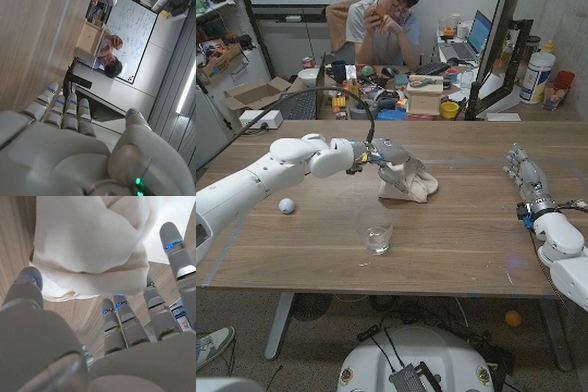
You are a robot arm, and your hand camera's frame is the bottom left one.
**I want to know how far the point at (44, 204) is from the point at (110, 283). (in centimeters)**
8.0 cm

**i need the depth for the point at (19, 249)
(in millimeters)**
179 mm

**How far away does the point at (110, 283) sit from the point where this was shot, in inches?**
6.0 in

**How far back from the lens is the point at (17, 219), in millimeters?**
153 mm

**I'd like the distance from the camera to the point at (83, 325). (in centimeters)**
44.9 cm

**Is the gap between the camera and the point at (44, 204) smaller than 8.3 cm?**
No

